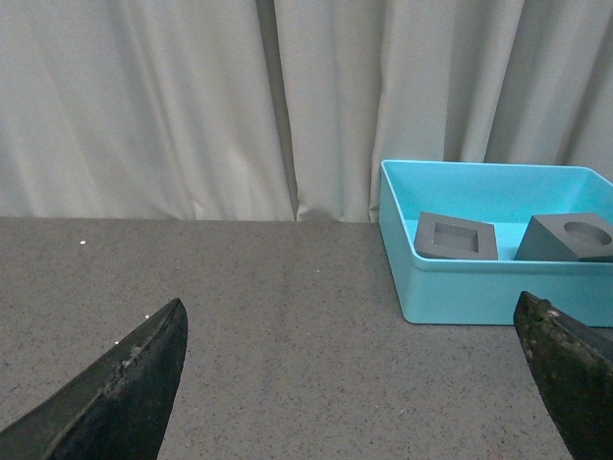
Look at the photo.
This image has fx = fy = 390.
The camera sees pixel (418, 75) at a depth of 51.3 centimeters.
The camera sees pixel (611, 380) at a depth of 7.1 centimeters.
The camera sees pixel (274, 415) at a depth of 36.0 centimeters.
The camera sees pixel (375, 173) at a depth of 59.9 centimeters.
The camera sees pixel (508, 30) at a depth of 48.9 centimeters.
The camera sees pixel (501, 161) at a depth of 61.8 centimeters.
